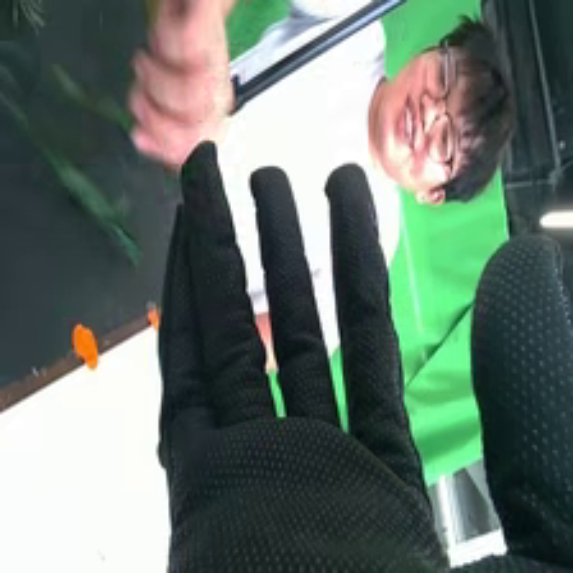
Q1. The sprig @ column 90, row 193 to pixel column 29, row 103, how far, in millimetres? No need to be exact. Number only.
A1. 51

Q2. What is the direct line distance between pixel column 65, row 431 and pixel column 528, row 203, in millimetres? No need to be exact. Number only.
A2. 3051

Q3. how far between pixel column 57, row 502 and pixel column 523, row 205
Use millimetres. No need to be exact. Number only.
A3. 3072

Q4. What depth does the camera see the sprig @ column 90, row 193 at, in millimetres? No need to be exact. Number only.
A4. 238

